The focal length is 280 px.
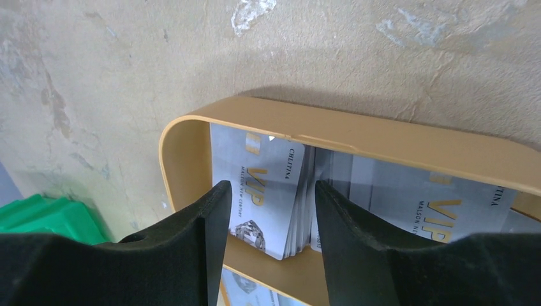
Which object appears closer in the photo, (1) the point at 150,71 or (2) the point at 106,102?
(1) the point at 150,71

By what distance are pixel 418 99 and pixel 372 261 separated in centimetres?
8.5

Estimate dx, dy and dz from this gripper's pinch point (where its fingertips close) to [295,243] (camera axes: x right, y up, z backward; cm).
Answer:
(1.3, -3.5, -1.3)

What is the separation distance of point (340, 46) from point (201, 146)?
0.320ft

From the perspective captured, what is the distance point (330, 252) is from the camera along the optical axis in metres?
0.106

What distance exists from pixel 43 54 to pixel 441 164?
32.1 cm

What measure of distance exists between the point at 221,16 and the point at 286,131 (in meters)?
0.081

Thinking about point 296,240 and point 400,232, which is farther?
point 296,240

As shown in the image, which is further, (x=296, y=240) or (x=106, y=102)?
(x=106, y=102)

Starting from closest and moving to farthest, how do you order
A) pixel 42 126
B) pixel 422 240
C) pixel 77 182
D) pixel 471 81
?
pixel 422 240
pixel 471 81
pixel 42 126
pixel 77 182

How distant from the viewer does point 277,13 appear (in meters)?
0.131

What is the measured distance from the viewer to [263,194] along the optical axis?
0.497 ft

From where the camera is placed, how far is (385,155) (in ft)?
0.305

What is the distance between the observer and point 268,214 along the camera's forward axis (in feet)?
0.513

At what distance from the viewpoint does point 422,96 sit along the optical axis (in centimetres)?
11.7

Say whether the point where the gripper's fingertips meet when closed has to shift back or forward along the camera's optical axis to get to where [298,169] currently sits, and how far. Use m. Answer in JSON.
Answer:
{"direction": "back", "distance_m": 0.018}

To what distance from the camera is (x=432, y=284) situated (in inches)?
1.73

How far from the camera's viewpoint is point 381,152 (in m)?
0.095

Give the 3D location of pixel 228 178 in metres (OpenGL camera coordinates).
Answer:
(-0.027, -0.012, -0.160)

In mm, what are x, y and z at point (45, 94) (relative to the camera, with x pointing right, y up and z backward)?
(-234, 64, -279)

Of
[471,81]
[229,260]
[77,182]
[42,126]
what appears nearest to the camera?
[471,81]

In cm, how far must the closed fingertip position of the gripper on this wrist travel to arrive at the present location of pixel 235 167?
2.3

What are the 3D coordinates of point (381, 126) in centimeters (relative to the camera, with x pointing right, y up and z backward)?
(4.5, 1.3, -11.8)

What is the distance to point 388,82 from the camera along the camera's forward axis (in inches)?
4.78

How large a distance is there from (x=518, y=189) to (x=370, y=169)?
0.055 meters

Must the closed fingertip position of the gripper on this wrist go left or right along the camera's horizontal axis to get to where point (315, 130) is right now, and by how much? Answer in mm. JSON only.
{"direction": "right", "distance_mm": 17}

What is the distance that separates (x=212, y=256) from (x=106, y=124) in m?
0.206
